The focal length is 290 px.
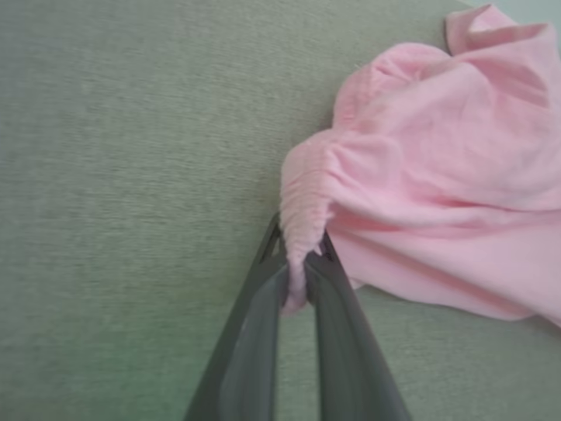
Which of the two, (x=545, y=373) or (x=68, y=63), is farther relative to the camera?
(x=545, y=373)

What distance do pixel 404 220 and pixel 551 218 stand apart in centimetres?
13.1

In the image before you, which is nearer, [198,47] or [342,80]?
[198,47]

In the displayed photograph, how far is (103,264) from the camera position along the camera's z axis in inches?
4.30

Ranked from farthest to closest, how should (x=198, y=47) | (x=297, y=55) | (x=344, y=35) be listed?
(x=344, y=35), (x=297, y=55), (x=198, y=47)

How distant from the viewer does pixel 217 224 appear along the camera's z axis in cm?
12.5

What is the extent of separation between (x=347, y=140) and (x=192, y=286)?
0.284 feet

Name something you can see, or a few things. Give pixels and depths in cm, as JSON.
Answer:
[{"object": "garment", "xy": [467, 175], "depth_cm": 14.4}]

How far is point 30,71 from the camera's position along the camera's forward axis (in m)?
0.123

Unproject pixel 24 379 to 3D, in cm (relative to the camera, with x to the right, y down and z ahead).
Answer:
(-8.6, 5.7, 9.4)

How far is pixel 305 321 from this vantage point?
12.5 centimetres

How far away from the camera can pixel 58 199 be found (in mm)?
111

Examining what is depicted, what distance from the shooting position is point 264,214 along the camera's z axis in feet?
0.436

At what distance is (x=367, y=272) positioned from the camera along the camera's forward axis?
0.136 metres

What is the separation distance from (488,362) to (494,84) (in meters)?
0.162

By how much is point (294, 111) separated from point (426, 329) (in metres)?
0.133

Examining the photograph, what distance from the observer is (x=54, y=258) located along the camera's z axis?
0.105 m

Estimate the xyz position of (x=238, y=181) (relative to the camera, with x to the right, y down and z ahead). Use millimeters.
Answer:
(-20, -14, 134)
